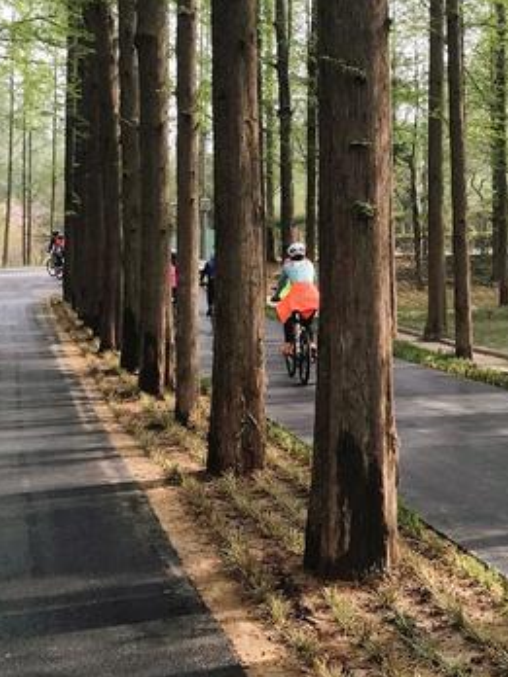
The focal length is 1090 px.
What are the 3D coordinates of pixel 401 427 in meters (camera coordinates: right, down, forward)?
(1.51, 0.89, 11.16)

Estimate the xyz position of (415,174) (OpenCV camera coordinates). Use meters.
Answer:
(5.59, -5.69, 37.19)

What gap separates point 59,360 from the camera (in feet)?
61.6

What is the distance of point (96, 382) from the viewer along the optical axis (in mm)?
15805

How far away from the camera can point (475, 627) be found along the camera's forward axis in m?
5.37

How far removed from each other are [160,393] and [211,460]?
17.0ft

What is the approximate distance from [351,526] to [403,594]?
49 centimetres

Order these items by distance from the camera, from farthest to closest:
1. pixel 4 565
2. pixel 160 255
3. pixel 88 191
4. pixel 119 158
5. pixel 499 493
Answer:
pixel 88 191, pixel 119 158, pixel 160 255, pixel 499 493, pixel 4 565

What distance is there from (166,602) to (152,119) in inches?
326

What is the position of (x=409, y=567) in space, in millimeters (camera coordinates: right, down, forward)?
(894, 1293, 6331)

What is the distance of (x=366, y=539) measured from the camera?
246 inches

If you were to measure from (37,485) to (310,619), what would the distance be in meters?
4.04

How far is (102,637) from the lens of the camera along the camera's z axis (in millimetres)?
5618

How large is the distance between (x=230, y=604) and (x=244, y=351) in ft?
10.1

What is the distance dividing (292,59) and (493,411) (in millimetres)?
16481

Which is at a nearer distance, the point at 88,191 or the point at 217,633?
the point at 217,633

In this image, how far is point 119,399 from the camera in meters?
14.1

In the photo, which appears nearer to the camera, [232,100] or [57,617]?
[57,617]

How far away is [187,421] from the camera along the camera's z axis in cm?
1169

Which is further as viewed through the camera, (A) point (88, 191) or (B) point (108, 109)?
(A) point (88, 191)

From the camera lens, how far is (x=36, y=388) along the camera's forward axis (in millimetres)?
15436

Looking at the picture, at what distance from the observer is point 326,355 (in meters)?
6.25

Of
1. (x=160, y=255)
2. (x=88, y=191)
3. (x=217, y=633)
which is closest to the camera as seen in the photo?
(x=217, y=633)
